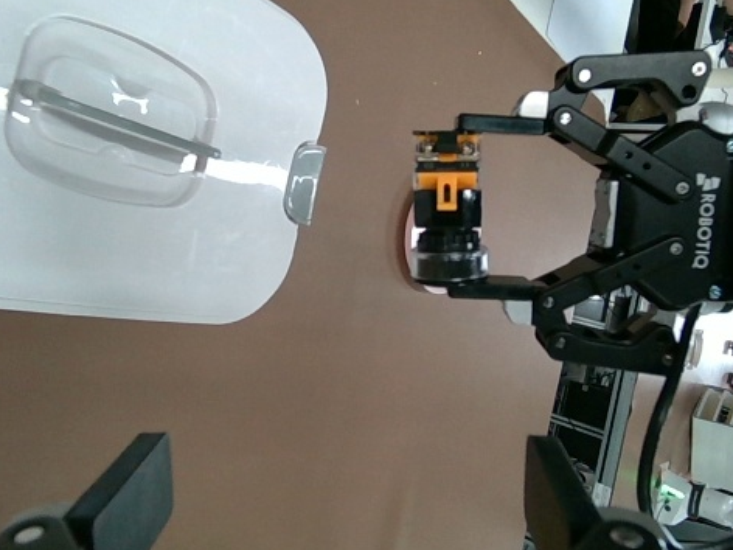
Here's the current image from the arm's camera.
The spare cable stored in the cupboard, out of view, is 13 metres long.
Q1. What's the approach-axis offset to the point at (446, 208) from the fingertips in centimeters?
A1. 8 centimeters

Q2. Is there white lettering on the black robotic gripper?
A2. Yes, there is.

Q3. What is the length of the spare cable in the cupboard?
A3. 13 metres

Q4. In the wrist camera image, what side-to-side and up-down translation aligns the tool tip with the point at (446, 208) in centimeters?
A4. 3 centimeters to the right; 7 centimeters up

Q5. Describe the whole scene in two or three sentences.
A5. A black robotic gripper reaches in from the right and holds a small orange and black device with a clear, rounded part over a brown surface. At the upper left is a translucent plastic lid or container with a recessed handle, and dark gripper fingers show along the bottom edge. Metal framing and assorted equipment can be seen in the background on the right.

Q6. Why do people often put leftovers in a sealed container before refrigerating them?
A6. It helps keep the food fresh and stops its smell from spreading.

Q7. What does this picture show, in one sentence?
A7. It shows a black robot gripper holding a small orange and black object above a brown surface, near a translucent plastic lid or container.

